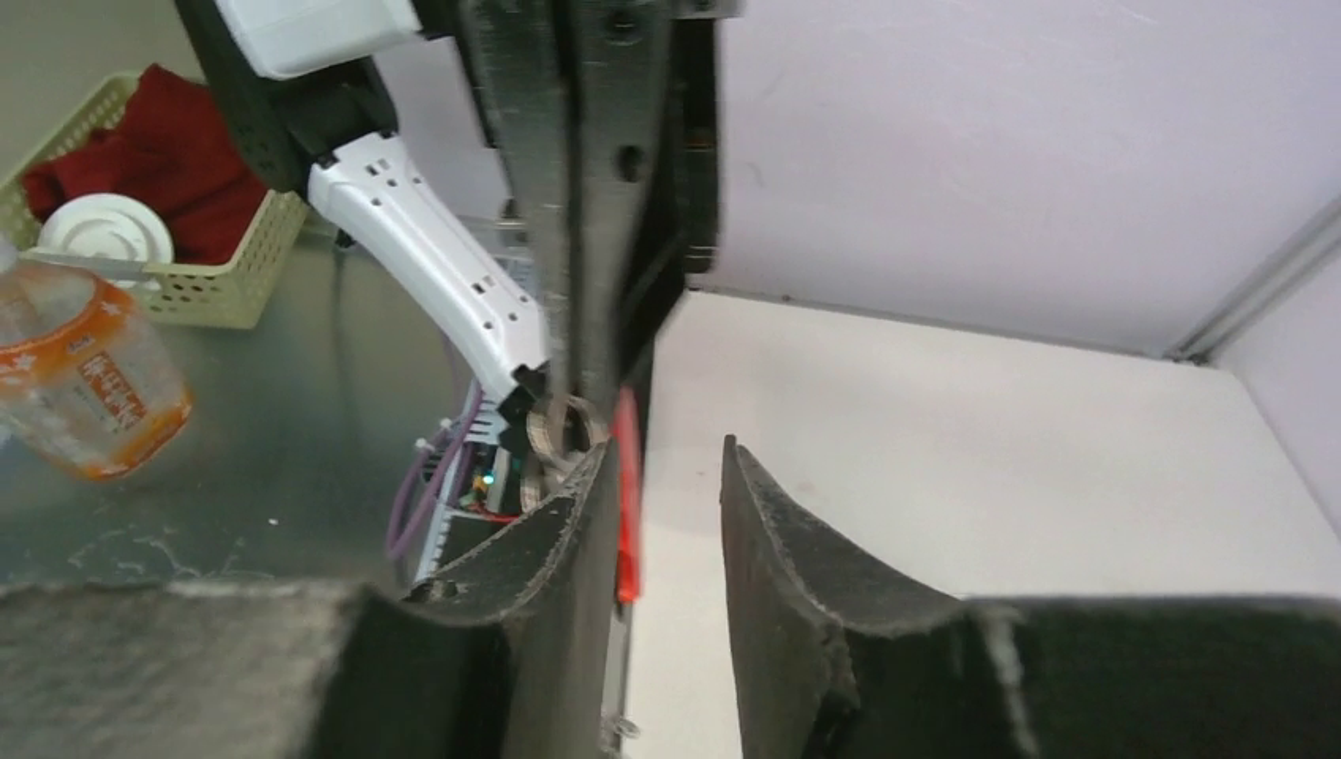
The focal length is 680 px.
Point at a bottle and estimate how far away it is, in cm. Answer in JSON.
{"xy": [95, 396], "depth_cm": 45.6}
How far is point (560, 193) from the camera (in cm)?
17.8
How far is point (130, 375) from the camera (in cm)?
47.6
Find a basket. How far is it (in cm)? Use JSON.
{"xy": [207, 296], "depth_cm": 58.2}
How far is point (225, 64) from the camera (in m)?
0.391
